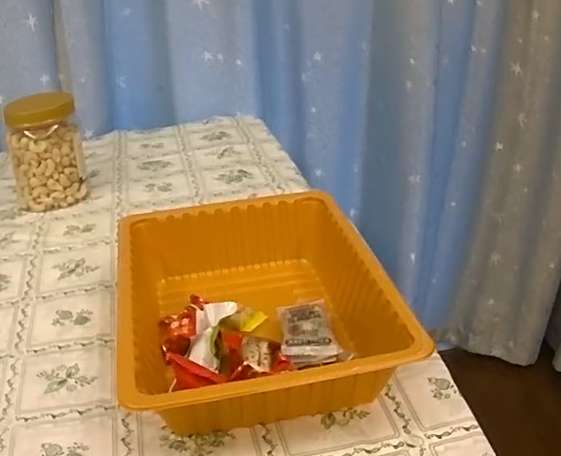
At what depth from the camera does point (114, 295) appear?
576 mm

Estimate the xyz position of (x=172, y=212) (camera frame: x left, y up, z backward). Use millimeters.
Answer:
(107, 17, -593)

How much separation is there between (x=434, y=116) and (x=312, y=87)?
0.793 feet

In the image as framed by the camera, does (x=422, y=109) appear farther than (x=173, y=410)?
Yes

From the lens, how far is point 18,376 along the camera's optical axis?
1.544 ft

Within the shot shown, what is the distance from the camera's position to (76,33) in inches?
37.14

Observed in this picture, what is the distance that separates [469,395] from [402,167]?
0.679m

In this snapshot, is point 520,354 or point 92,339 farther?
point 520,354

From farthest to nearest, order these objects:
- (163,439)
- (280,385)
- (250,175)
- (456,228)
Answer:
(456,228)
(250,175)
(163,439)
(280,385)

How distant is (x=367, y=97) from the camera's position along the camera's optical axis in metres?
1.180

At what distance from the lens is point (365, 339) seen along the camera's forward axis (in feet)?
1.583

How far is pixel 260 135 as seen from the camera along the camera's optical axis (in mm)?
957

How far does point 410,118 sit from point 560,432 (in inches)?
35.09

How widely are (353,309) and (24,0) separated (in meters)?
0.747

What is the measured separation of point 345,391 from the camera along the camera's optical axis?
41.5 centimetres

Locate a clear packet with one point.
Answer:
(308, 329)

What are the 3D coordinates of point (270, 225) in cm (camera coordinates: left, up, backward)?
(1.0, 0.2, -60.7)

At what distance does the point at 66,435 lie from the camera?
1.348 ft
